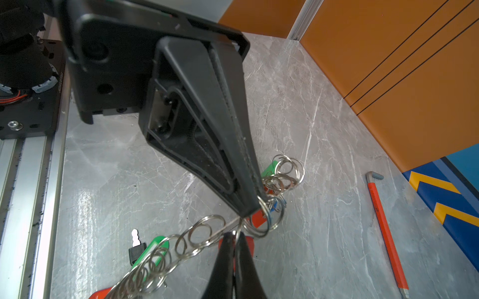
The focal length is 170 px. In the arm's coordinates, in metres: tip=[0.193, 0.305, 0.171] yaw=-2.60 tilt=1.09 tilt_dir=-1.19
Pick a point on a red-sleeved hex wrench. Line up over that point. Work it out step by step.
Red-sleeved hex wrench: pixel (386, 233)
Going straight down, the gripper lands at: (196, 255)
Error right in the image ≈ 0.356 m
Error up in the image ≈ 0.035 m
Image right, in the arm's axes = (cos(yaw), sin(yaw)) = (cos(-2.60), sin(-2.60)) = (-0.857, -0.516)
Image up, in the arm's axes = (-sin(yaw), cos(yaw)) = (0.516, -0.857)
Move = error right × image right + error up × image up = 0.356 × (-0.857, -0.516) + 0.035 × (0.516, -0.857) = (-0.287, -0.214) m
New position = tip + move = (0.193, 0.305) + (-0.287, -0.214) = (-0.094, 0.091) m
Length of the move = √((-0.287)² + (-0.214)²) = 0.358 m
Lined up already (within 0.02 m)? 0.358 ≥ 0.02, so no
